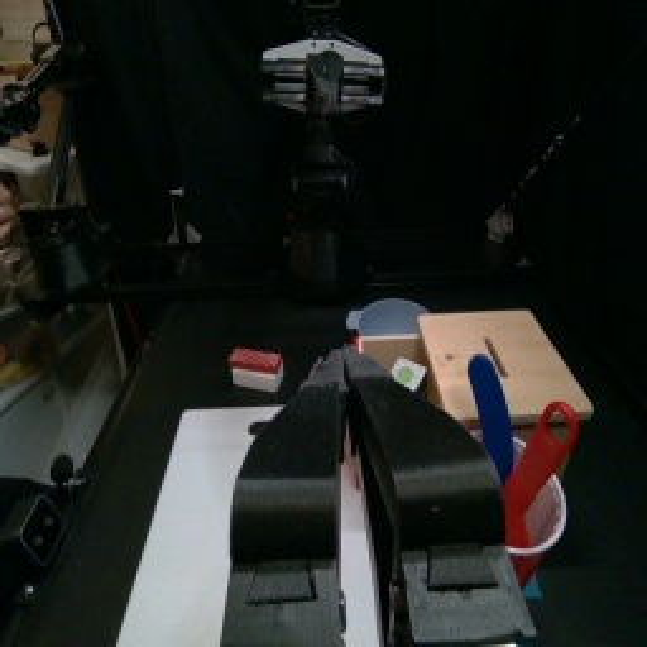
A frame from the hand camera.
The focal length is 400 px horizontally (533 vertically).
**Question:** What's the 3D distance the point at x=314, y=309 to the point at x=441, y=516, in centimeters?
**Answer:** approx 68.8 cm

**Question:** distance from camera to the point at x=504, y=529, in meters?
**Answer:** Around 0.071 m.

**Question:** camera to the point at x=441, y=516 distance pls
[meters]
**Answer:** 0.070 m from the camera.

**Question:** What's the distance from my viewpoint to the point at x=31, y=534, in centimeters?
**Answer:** Estimated at 38.9 cm.

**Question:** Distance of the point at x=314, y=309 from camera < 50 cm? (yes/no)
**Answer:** No.

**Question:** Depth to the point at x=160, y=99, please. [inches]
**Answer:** The point at x=160, y=99 sits about 33.5 in away.

